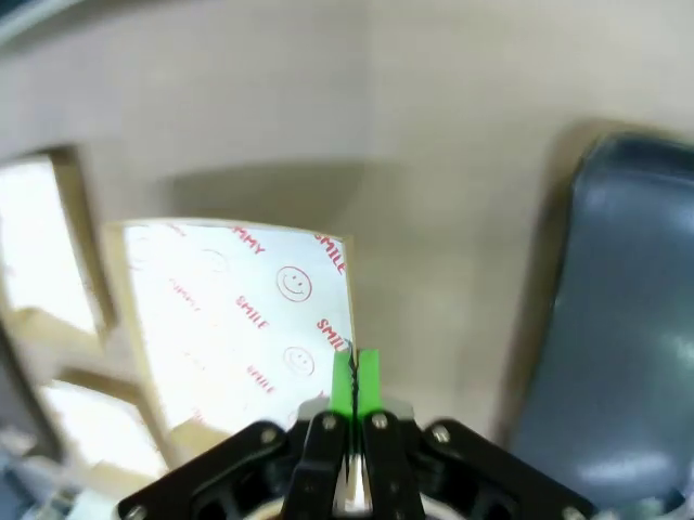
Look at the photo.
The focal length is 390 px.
The camera sees pixel [440, 132] at a depth of 7.2 in.
The 3D distance between pixel [187, 476] and pixel [532, 138] comes to 7.9 in.
Pixel [490, 88] appears at a camera distance of 6.6 in.
The estimated depth of pixel [187, 476] from the camera is 3.2 in.
The distance from the camera to pixel [439, 150] is 7.3 in.
